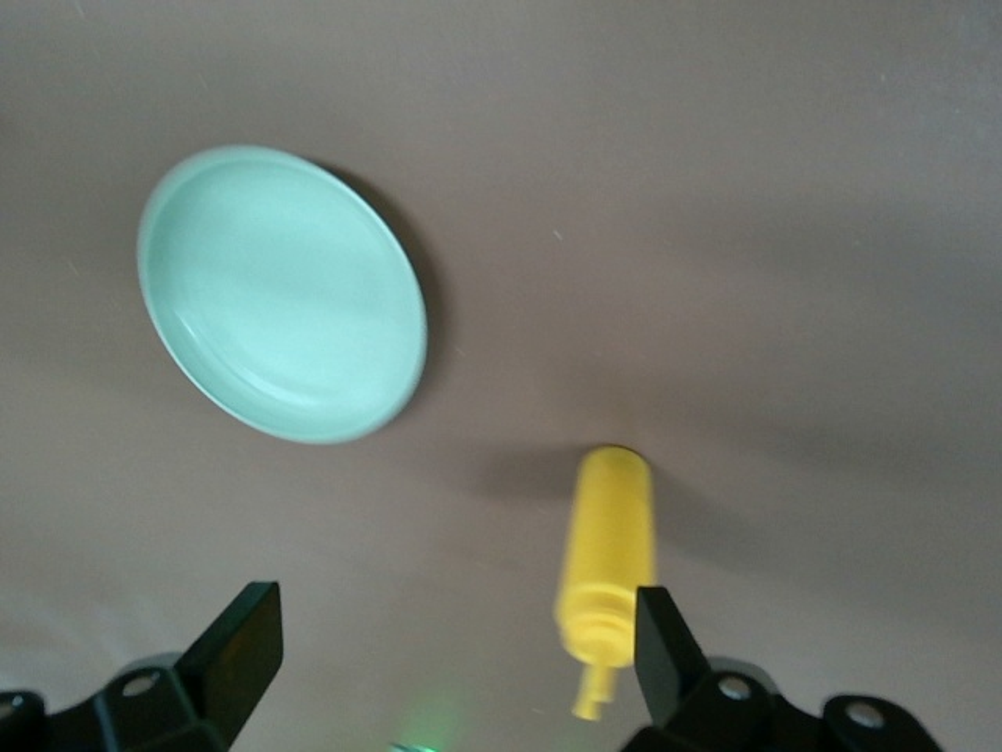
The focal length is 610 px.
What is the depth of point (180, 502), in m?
0.532
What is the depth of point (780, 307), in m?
0.354
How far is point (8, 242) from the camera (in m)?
0.446
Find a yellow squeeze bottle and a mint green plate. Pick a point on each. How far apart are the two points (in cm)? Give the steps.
Yellow squeeze bottle: at (611, 539), depth ~ 33.4 cm
Mint green plate: at (284, 293), depth ~ 41.0 cm
Difference in the image plane ~ 25.5 cm
Depth difference = 41.0 - 33.4 = 7.6 cm
Straight-line distance = sqrt(difference in the image plane**2 + depth difference**2) = sqrt(25.5**2 + 7.6**2) = 26.6 cm
